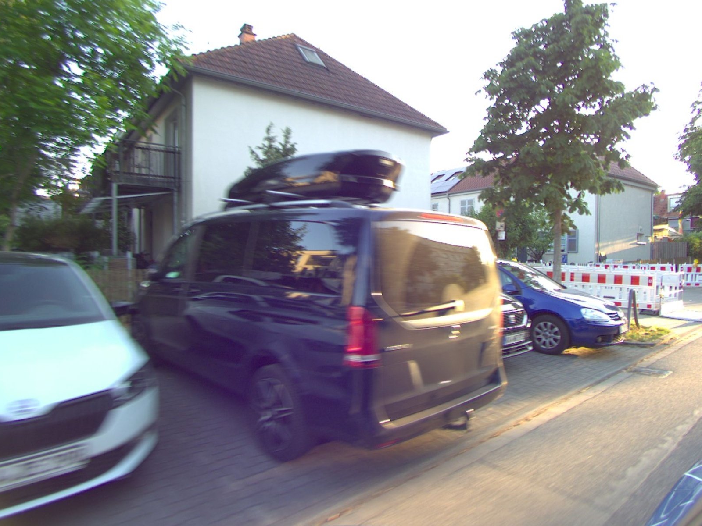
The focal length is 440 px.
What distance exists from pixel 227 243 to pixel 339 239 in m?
1.57

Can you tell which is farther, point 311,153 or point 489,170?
point 489,170

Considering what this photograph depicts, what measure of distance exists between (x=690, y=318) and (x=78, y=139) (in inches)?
567

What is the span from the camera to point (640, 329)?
27.7 feet

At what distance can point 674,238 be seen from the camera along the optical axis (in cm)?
3548

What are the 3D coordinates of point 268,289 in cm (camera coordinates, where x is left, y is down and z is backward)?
(63, 20, -334)

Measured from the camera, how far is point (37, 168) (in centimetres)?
1097

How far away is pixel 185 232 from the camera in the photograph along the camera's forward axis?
4.92 metres

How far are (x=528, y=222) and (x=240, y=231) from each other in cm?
1539

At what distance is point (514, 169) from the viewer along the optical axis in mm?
10172

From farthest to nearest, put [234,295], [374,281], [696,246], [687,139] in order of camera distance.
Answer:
[687,139] → [696,246] → [234,295] → [374,281]

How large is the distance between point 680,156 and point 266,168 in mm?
38376

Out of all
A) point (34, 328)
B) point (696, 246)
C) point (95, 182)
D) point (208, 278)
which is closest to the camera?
point (34, 328)

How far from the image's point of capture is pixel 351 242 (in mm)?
2803

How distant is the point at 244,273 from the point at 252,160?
29.6ft

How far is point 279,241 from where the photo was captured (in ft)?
11.0

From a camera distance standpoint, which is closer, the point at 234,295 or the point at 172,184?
the point at 234,295

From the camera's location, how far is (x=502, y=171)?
34.4 feet

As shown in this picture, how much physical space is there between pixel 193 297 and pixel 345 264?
2122 mm

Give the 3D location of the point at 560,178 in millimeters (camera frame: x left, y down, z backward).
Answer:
(-4368, -1692, -9095)

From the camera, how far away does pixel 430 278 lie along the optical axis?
119 inches

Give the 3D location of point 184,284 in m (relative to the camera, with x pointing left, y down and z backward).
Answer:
(1.75, 0.22, -4.56)

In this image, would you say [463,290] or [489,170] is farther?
[489,170]
